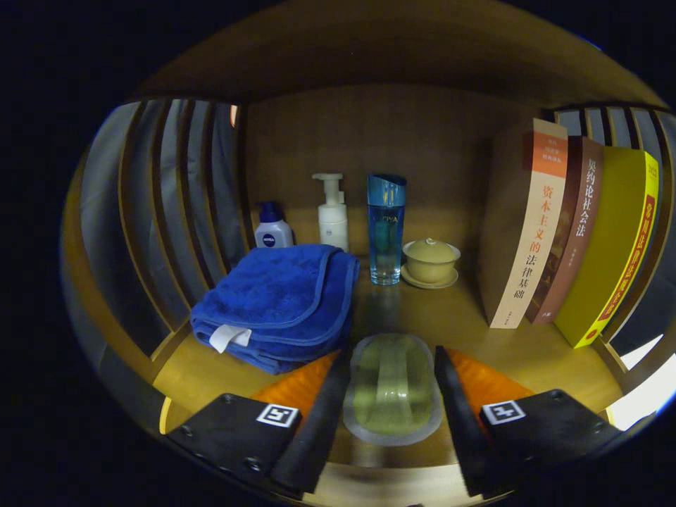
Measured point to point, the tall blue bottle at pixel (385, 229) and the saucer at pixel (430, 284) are 0.116 m apart.
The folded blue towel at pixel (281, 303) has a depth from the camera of 0.223 m.
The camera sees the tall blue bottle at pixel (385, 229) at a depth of 0.324 m.
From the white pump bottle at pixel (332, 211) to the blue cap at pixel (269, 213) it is 0.113 m.
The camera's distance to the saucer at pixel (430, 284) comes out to 0.321 m.
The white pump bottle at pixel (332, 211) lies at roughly 0.355 m from the camera.
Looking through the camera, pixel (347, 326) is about 0.241 m away.
